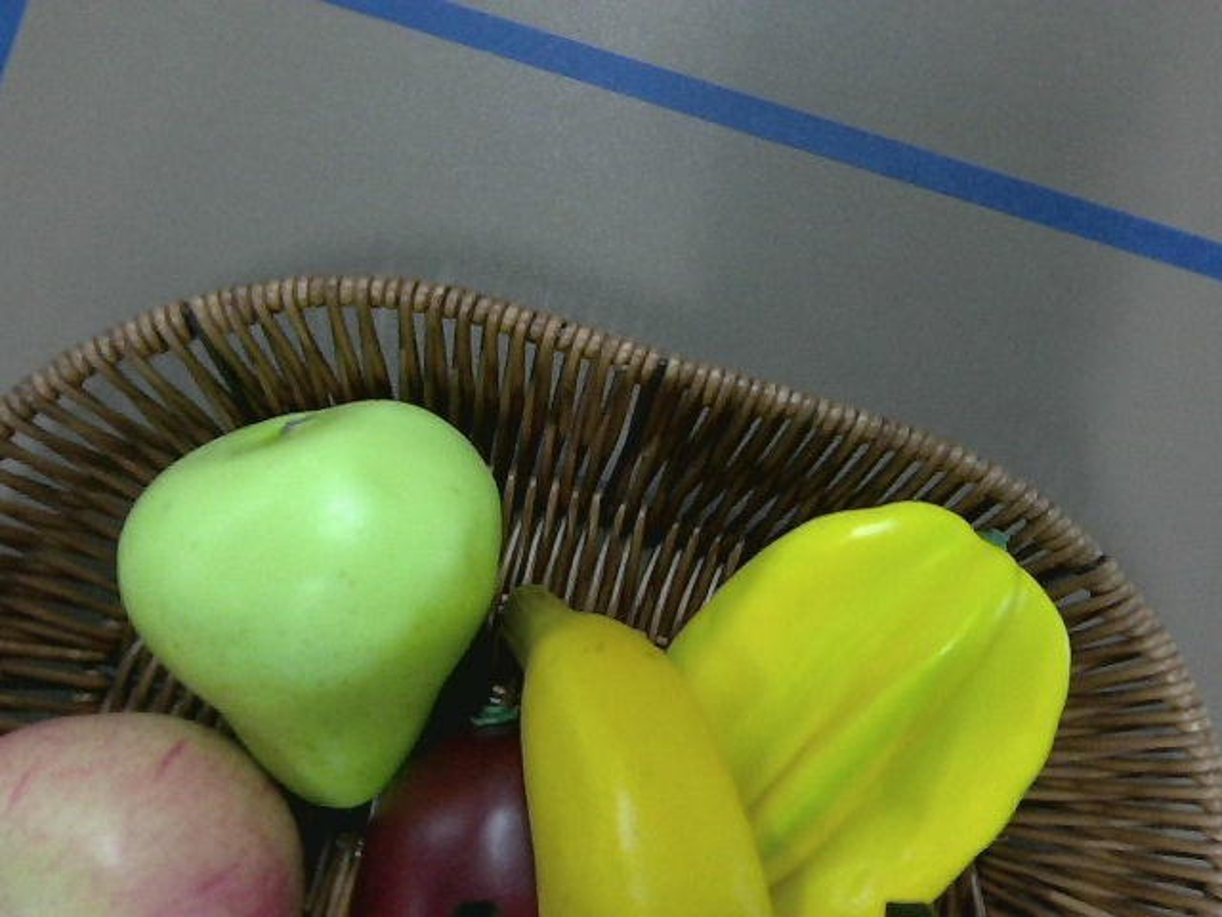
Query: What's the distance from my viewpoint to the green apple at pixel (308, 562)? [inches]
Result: 6.3in
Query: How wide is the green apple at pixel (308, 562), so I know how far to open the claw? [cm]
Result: 7.1cm
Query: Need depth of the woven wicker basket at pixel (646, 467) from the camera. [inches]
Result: 8.5in
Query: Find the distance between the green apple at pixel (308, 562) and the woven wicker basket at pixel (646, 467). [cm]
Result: 8.6cm
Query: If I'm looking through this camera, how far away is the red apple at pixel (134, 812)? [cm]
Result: 15.8cm
